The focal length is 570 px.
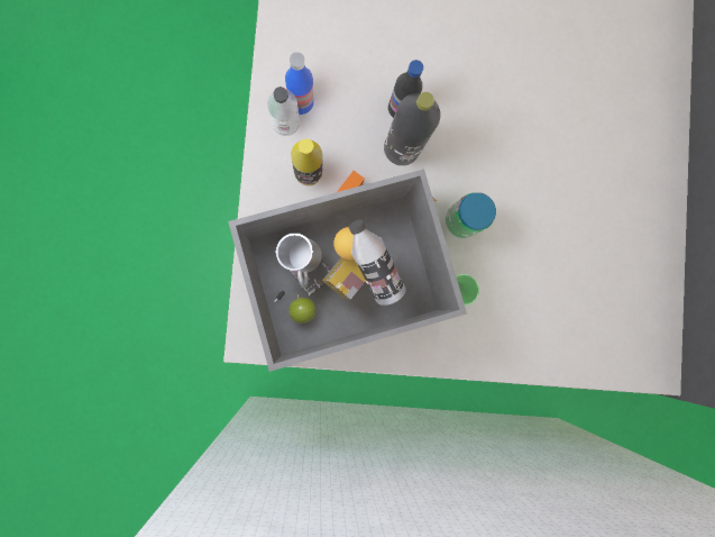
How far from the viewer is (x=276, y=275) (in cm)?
131.6

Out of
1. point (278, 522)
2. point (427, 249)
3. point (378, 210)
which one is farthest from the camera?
point (378, 210)

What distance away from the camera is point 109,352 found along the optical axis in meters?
1.986

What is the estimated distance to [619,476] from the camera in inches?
50.52

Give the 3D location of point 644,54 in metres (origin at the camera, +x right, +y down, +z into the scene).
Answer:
(0.717, -0.534, 1.419)

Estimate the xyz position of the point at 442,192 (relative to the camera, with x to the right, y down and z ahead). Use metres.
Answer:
(0.204, -0.181, 1.359)

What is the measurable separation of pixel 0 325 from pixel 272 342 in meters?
1.325

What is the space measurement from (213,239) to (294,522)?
4.432 ft

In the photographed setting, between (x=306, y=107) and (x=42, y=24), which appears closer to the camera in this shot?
(x=306, y=107)

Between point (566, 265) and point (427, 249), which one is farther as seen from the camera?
point (566, 265)

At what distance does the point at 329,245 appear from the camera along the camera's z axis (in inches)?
52.32

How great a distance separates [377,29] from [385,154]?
0.309 meters

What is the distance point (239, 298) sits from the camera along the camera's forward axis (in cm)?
130.9

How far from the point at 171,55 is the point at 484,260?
4.721 feet

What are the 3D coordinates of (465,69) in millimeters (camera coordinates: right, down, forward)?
(263, -486, 1386)

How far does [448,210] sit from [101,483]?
152.9 cm

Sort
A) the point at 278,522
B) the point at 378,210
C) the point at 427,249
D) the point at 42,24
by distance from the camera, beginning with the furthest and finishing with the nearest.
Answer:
the point at 42,24 → the point at 378,210 → the point at 427,249 → the point at 278,522

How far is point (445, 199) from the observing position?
1358mm

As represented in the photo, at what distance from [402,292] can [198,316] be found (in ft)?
3.624

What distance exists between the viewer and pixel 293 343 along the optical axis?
130.7cm

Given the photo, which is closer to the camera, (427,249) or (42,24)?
(427,249)

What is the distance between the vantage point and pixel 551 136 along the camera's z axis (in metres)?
1.387

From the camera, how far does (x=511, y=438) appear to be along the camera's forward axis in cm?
162.1
